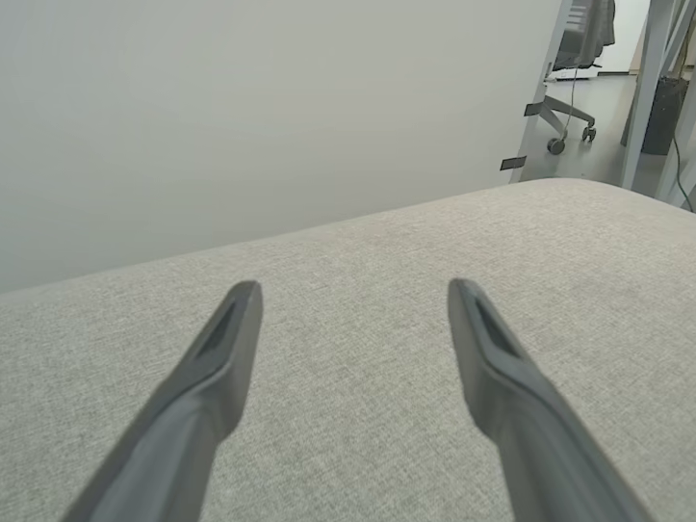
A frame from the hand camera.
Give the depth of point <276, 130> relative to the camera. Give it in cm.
~55.0cm
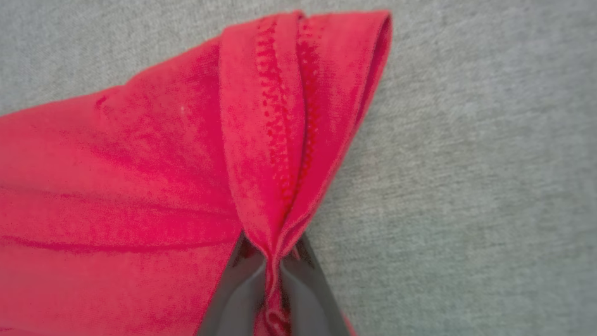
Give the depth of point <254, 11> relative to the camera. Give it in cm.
~10.9cm
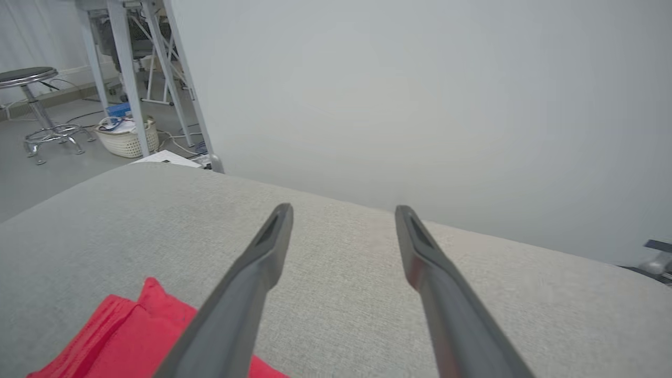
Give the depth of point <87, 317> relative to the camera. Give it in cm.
~27.6cm
